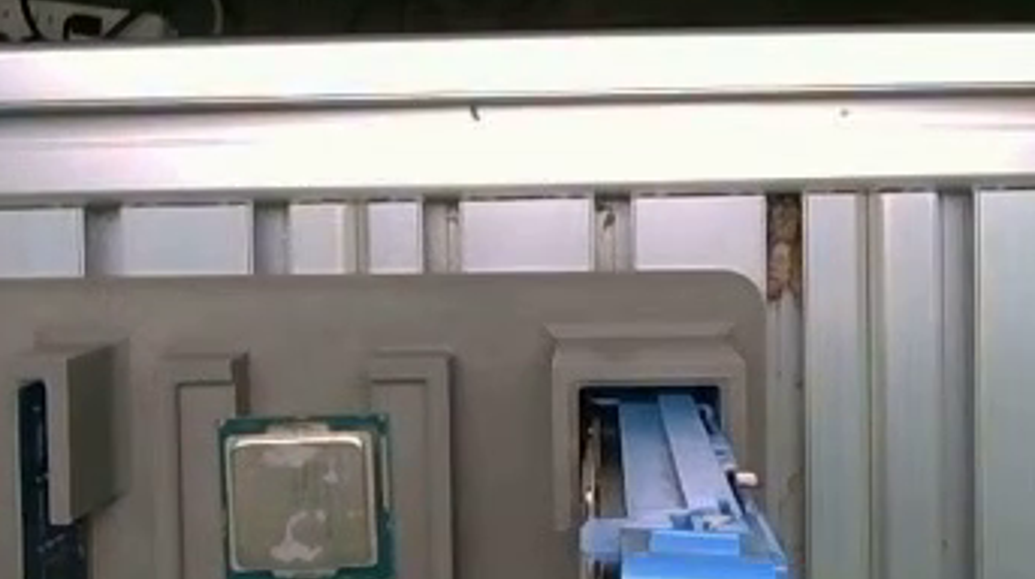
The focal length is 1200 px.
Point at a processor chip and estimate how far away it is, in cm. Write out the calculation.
Location: (306, 523)
Opposite edges: (226, 504), (385, 498)
Span in the image = √((385 - 226)² + (504 - 498)²) = 159 px
True span ≈ 3.5 cm
Distance from the camera = focal length × true span / span in the image = 1200 × 3.5 / 159 = 26.4 cm
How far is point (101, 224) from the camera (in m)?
0.278
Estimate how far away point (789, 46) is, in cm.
27.6
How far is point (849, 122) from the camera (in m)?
0.278
